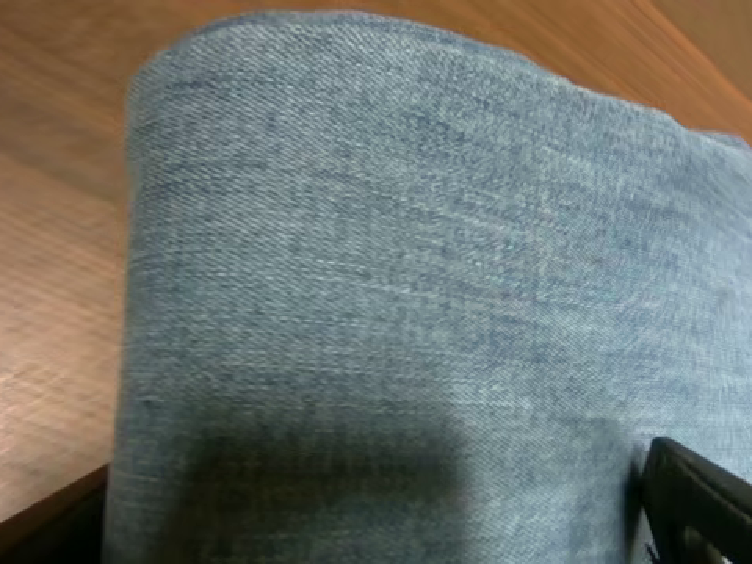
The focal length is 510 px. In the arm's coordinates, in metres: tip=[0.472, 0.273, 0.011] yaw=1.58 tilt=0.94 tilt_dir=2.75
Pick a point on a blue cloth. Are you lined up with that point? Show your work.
Blue cloth: pixel (451, 298)
Spot straight below the gripper: (411, 463)
Gap right in the image ≈ -0.003 m
Gap up in the image ≈ 0.026 m
Image right, in the arm's axes = (cos(yaw), sin(yaw)) = (cos(1.58), sin(1.58)) = (-0.009, 1.000)
Image up, in the arm's axes = (-sin(yaw), cos(yaw)) = (-1.000, -0.009)
Move = gap right * image right + gap up * image up = -0.003 * (-0.009, 1.000) + 0.026 * (-1.000, -0.009) = (-0.026, -0.003) m
Target = tip + move = (0.472, 0.273) + (-0.026, -0.003) = (0.446, 0.270) m
Length of the move = sqrt((-0.026)^2 + (-0.003)^2) = 0.026 m
Lined up (within 0.02 m)? 0.026 >= 0.02, so no
